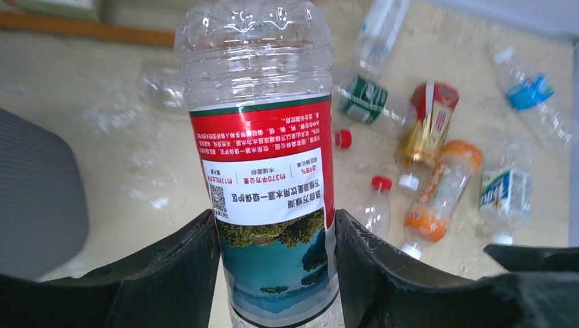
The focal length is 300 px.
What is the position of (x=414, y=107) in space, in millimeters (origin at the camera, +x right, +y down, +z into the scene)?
(207, -93, 484)

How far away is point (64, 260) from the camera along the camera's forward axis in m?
0.391

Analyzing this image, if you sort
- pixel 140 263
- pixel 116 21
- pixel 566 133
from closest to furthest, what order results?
pixel 140 263 → pixel 116 21 → pixel 566 133

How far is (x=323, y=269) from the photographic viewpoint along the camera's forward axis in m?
0.123

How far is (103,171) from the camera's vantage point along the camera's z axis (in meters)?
0.429

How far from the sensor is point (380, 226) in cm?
50.4

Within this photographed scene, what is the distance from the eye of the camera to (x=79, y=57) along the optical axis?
1.437ft

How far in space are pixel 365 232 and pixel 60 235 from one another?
0.393 metres

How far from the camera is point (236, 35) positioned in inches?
3.83

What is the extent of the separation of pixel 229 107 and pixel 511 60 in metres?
0.653

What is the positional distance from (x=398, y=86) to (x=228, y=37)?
503mm

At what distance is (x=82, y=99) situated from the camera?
0.433m

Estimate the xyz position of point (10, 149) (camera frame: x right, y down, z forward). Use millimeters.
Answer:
(-267, -13, 283)

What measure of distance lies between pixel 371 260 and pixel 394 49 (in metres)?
0.550

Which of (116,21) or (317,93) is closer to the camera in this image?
(317,93)

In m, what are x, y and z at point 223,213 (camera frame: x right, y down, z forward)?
(-0.026, 0.019, 0.114)

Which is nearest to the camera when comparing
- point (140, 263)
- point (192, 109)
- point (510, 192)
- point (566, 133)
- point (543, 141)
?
point (140, 263)

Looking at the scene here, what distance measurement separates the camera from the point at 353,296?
0.318 ft

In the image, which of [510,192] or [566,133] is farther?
[566,133]

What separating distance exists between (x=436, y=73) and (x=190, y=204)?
50.4cm

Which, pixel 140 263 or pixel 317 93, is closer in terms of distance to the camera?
pixel 140 263

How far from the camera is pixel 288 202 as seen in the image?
10.8 cm

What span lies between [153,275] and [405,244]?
0.480 m
